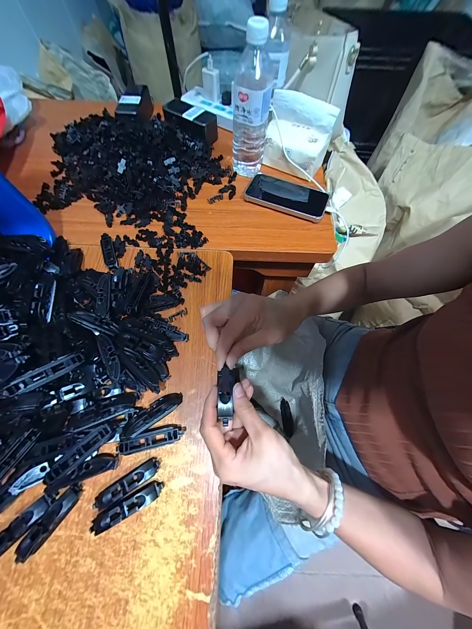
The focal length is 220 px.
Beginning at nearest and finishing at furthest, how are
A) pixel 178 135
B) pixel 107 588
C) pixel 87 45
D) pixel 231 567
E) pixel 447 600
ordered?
pixel 447 600, pixel 107 588, pixel 231 567, pixel 178 135, pixel 87 45

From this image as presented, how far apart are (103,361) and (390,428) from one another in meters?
0.38

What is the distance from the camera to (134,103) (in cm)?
50.5

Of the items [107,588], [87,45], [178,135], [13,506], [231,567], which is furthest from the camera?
[87,45]

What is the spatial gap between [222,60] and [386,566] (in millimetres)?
1924

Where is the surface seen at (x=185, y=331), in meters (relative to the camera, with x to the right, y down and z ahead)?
(-0.081, 0.027, 0.344)

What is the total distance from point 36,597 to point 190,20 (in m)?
1.68

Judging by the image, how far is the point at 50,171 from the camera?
0.47 meters

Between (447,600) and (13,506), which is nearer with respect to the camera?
(447,600)

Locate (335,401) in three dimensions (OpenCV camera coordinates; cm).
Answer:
(16.4, 14.3, 35.6)

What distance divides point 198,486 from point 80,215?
1.691 feet

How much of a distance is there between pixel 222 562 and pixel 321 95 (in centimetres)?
94.0

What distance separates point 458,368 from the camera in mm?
193

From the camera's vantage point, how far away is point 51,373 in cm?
25.8

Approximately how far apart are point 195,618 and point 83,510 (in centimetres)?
16.6

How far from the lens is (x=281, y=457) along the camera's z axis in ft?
0.64

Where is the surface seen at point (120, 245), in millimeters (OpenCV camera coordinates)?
(-211, -126, 397)

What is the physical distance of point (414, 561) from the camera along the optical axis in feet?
0.71

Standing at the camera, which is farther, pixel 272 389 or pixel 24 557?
pixel 272 389

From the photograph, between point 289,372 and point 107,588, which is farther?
point 289,372

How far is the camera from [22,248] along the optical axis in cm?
34.5

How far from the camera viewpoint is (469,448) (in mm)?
175

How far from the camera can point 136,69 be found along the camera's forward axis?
1086mm
